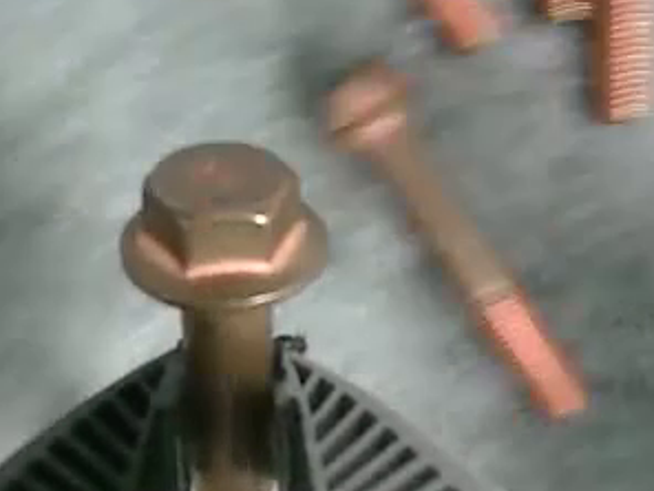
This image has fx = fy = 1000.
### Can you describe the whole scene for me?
A dark, ribbed gripper holds a bronze-coloured flanged hex bolt upright in the foreground. Behind it, another bolt with a reddish threaded end lies on a mottled grey surface, with parts of more threaded pieces visible at the top right. The picture is somewhat blurry.

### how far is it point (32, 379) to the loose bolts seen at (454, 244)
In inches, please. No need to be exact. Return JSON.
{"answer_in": 3}

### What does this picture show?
It shows a ribbed gripper holding a bronze-coloured hex bolt above a grey surface where other bolts are lying.

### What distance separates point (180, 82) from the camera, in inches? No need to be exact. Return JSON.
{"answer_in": 7}

